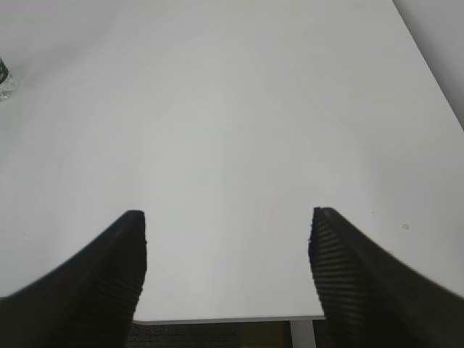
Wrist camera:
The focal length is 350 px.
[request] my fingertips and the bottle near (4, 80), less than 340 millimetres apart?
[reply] No.
